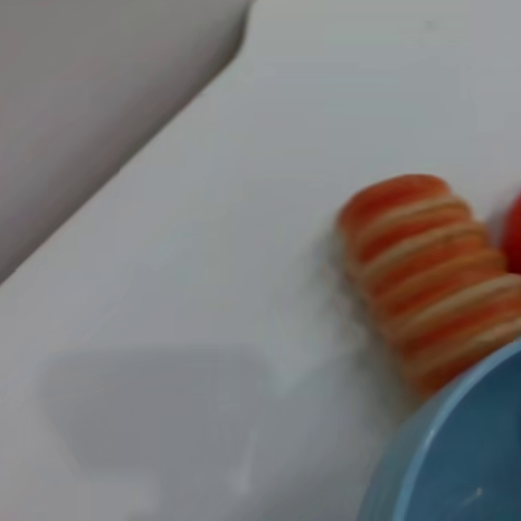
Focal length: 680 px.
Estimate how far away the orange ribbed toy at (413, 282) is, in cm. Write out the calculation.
Physical size: about 5.9 cm
Edge pixels: (367, 310), (489, 237)
Apparent size = sqrt((489 - 367)^2 + (310 - 237)^2) = 142 px
Depth = focal length * physical size / apparent size = 680 * 5.9 / 142 = 28.3 cm
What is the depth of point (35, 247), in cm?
38.5
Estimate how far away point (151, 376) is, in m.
0.31
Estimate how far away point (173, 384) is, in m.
0.31
